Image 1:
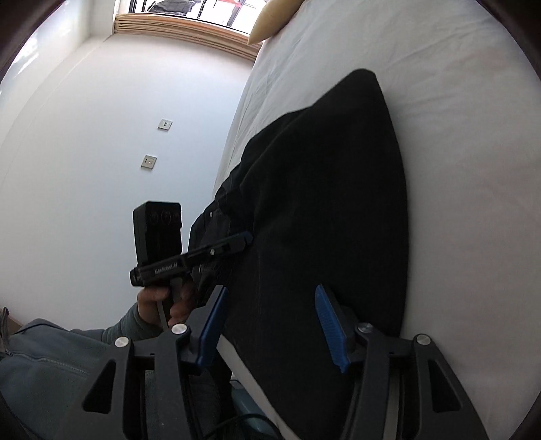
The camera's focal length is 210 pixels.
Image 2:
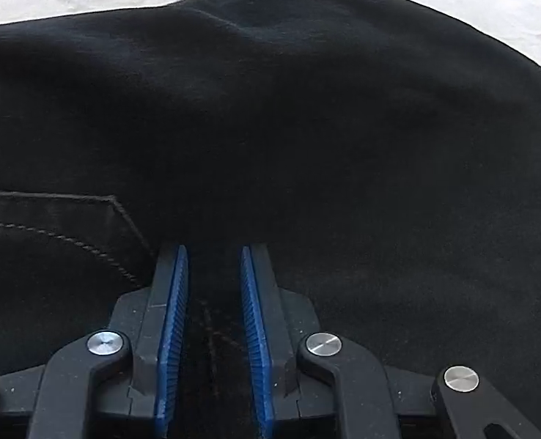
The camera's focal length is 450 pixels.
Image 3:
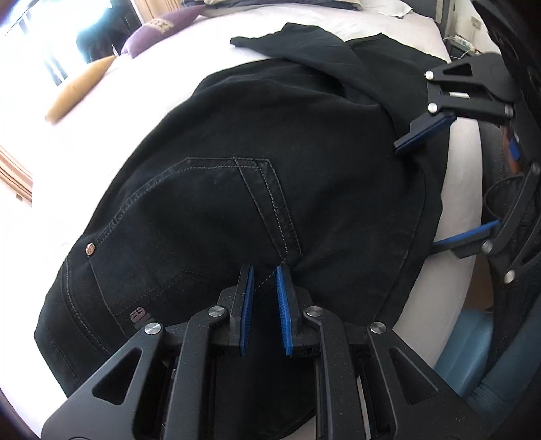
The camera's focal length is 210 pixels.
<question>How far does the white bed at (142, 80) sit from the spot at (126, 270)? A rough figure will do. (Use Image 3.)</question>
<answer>The distance from the spot at (126, 270) to the white bed at (142, 80) is 467 mm.</answer>
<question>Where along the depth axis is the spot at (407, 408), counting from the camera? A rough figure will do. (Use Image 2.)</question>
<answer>The estimated depth of the spot at (407, 408) from the camera is 77 mm.</answer>
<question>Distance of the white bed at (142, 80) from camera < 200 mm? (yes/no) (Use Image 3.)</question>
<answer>No.</answer>
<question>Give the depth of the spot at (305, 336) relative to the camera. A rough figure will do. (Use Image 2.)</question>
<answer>The estimated depth of the spot at (305, 336) from the camera is 92 mm.</answer>
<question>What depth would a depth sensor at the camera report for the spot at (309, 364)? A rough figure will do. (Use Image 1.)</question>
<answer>The camera is separated from the spot at (309, 364) by 125 mm.</answer>
